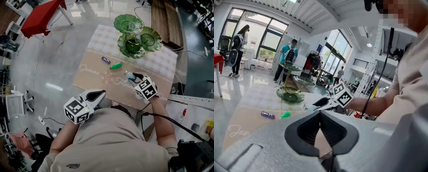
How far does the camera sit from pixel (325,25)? 1.82 meters
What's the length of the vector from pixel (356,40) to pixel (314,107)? 6.65 meters
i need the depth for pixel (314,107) 0.30 meters
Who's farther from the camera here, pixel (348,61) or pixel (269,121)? Pixel (348,61)
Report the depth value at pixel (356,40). 4.22 meters
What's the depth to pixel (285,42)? 2.01 meters
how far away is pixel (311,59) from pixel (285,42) 1.47 meters
